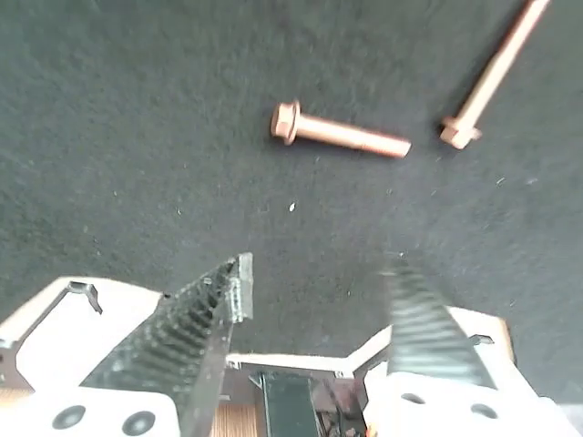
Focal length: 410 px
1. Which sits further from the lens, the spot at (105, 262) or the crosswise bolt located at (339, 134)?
The spot at (105, 262) is further away.
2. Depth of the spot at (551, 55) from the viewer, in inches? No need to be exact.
Roughly 8 in.
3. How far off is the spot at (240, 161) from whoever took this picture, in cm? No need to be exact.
It's roughly 22 cm from the lens.
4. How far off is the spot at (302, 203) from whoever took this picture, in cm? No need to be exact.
Depth: 23 cm.
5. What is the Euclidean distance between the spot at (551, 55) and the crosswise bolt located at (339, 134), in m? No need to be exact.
roughly 0.11 m
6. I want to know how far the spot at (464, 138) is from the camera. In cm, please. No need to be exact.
Around 21 cm.
